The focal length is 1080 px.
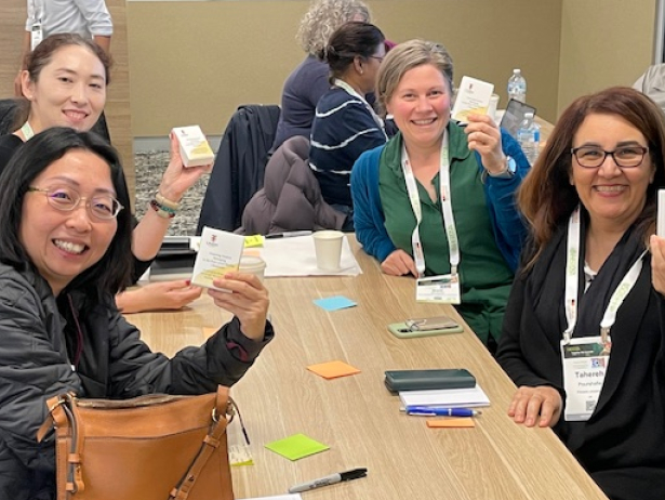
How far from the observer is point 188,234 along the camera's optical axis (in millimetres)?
6660

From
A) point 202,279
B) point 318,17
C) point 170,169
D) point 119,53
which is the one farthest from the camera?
point 119,53

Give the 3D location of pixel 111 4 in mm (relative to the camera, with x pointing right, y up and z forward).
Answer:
(-1447, 1606, 7043)

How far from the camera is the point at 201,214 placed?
479 cm

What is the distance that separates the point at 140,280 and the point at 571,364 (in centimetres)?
138

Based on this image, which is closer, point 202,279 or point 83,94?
point 202,279

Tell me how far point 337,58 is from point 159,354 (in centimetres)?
257

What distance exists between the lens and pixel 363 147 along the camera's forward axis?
4.37m

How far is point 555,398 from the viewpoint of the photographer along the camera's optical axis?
228cm

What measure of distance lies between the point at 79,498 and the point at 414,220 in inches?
71.2

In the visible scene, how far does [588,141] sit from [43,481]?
4.65 feet

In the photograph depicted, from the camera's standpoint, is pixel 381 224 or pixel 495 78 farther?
pixel 495 78

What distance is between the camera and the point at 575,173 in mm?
2535

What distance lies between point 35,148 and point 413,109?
1.52 metres

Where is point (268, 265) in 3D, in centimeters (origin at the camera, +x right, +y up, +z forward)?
(-20, -5, 329)

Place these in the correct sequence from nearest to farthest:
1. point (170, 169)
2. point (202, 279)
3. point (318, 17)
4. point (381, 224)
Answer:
point (202, 279) < point (170, 169) < point (381, 224) < point (318, 17)

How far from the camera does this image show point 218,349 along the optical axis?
7.23ft

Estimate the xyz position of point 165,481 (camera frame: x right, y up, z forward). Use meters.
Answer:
(-0.27, -0.37, 1.71)

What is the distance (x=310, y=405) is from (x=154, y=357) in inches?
14.2

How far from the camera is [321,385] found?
238 centimetres

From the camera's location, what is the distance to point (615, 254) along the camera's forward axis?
2467 millimetres

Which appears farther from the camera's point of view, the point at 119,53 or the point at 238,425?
the point at 119,53

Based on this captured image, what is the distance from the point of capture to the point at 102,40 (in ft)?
21.2
